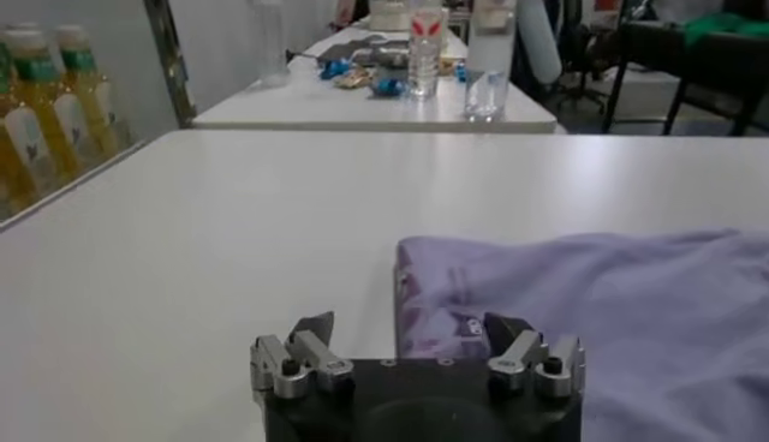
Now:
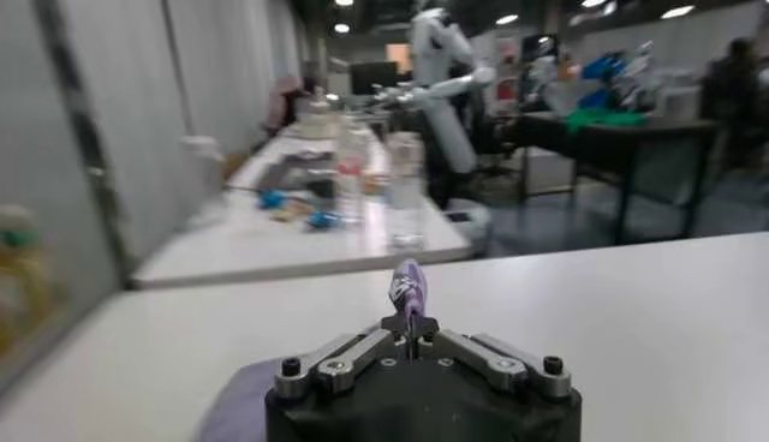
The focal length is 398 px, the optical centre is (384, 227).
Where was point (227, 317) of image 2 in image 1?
[280, 157]
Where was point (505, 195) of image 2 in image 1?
[587, 119]
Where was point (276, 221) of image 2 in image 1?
[340, 88]
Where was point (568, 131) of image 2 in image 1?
[685, 41]
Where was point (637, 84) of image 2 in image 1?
out of view
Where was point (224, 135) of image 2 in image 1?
[290, 28]
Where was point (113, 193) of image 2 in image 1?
[171, 27]
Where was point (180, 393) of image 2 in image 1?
[226, 210]
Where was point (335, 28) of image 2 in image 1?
out of view
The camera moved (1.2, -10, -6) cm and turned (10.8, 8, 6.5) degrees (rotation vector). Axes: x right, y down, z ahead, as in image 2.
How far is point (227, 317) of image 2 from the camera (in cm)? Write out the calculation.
In image 1: (280, 157)
Lens distortion: small
Without the rotation = (280, 157) rotated by (-10.8, -8, -6.5) degrees = (216, 247)
Parallax in y = 247 - 317 = -70 px
Pixels from centre = 247 - 227 = 20 px
Depth = (focal length * move down - pixels from centre * move ahead) / parallax = (398 * (-10) - 20 * (-6)) / (-70) = (-3980 - (-120)) / (-70) = -3860 / (-70) = 55.1 cm
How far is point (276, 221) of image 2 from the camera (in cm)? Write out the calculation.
In image 1: (340, 88)
Lens distortion: small
Without the rotation = (340, 88) rotated by (-10.8, -8, -6.5) degrees = (275, 174)
Parallax in y = 174 - 221 = -47 px
Pixels from centre = 174 - 227 = -53 px
Depth = (focal length * move down - pixels from centre * move ahead) / parallax = (398 * (-10) - (-53) * (-6)) / (-47) = (-3980 - 318) / (-47) = -4298 / (-47) = 91.4 cm
